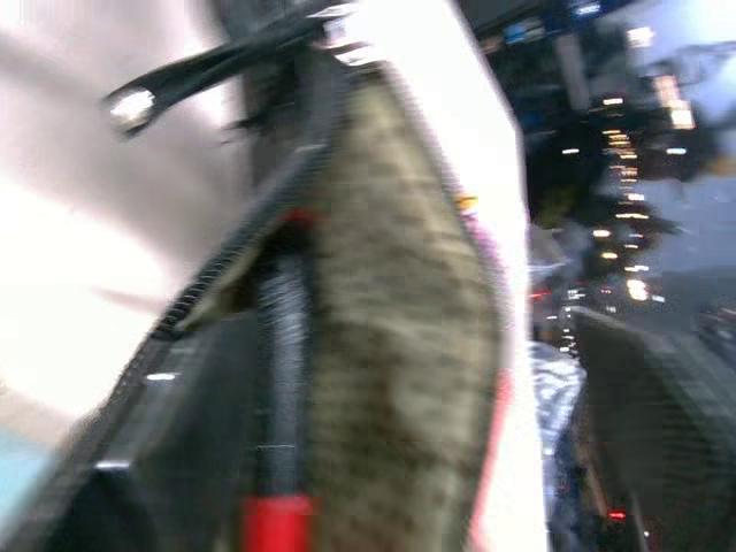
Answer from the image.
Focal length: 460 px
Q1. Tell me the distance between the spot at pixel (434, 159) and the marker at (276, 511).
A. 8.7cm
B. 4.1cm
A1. A. 8.7cm

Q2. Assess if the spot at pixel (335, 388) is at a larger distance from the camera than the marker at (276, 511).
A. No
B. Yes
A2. B. Yes

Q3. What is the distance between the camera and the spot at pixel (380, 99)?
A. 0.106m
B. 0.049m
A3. A. 0.106m

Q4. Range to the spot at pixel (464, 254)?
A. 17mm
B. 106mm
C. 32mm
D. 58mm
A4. B. 106mm

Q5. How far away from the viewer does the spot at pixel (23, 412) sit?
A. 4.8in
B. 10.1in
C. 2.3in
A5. A. 4.8in

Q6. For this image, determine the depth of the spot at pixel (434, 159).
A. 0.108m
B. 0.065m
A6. A. 0.108m

